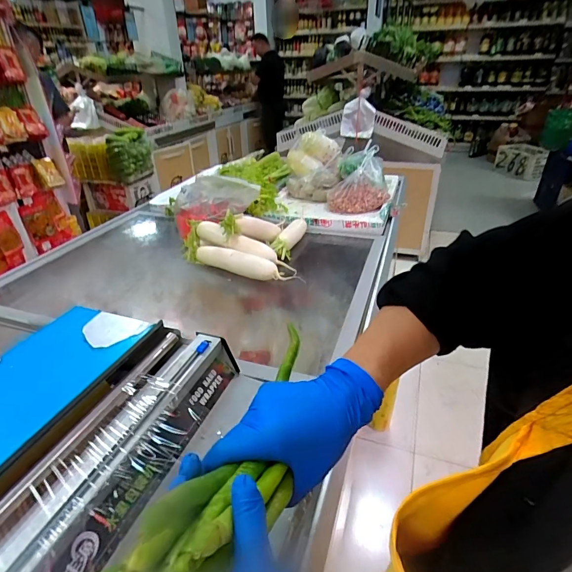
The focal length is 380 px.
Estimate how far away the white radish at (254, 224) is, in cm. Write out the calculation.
Edges: (220, 221), (278, 235)
Real size ≈ 17.1 cm
Apparent size = √((278 - 220)² + (235 - 221)²) = 60 px
Depth = focal length × real size / apparent size = 380 × 17.1 / 60 = 108.3 cm
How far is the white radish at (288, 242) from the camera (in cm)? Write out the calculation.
Edges: (305, 221), (277, 255)
Real size ≈ 13.4 cm
Apparent size = √((305 - 277)² + (255 - 221)²) = 44 px
Depth = focal length × real size / apparent size = 380 × 13.4 / 44 = 115.7 cm
